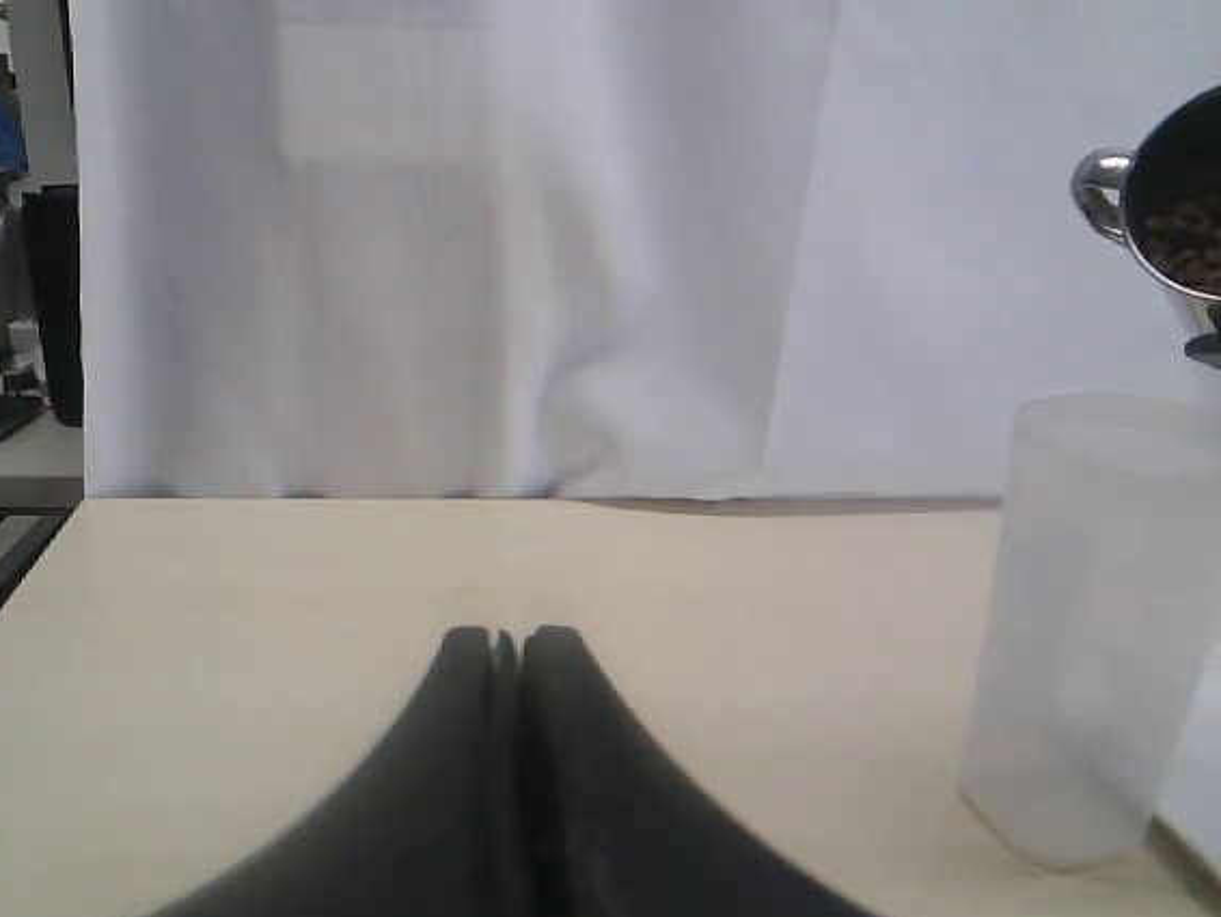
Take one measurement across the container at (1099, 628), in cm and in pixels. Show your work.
True size ≈ 17.1 cm
Opposite edges: (1066, 866), (1136, 397)
Apparent size = √((1136 - 1066)² + (866 - 397)²) = 474 px
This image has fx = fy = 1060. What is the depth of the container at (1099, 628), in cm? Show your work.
Depth = focal length × true size / apparent size = 1060 × 17.1 / 474 = 38.2 cm
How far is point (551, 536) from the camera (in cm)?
63.2
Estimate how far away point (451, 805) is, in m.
0.077
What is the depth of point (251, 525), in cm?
63.4
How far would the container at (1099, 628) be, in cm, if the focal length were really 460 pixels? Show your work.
Depth = focal length × true size / apparent size = 460 × 17.1 / 474 = 16.6 cm
